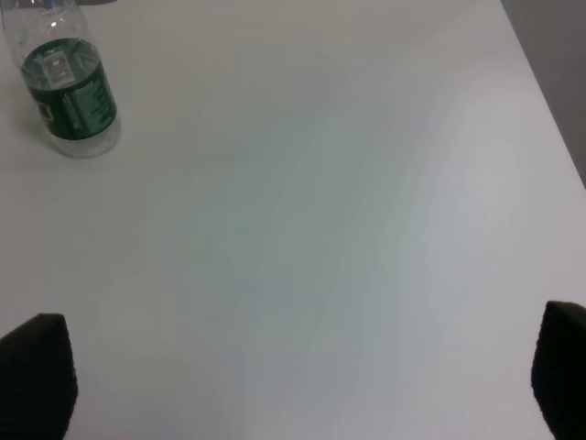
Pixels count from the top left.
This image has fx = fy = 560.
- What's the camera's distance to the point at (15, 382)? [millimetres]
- Approximately 96 mm.
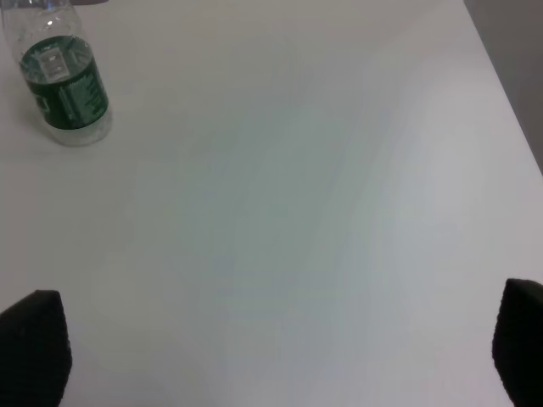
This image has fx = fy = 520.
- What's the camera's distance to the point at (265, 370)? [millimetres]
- Approximately 338 mm.
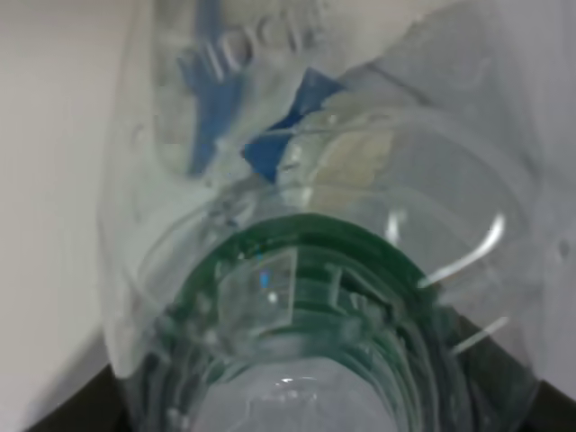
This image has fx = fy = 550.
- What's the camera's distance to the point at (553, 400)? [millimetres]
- Approximately 85 mm.
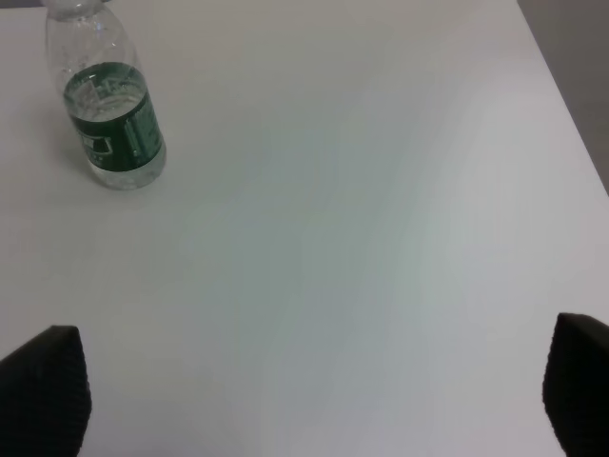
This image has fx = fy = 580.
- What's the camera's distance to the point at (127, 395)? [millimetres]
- Approximately 337 mm.
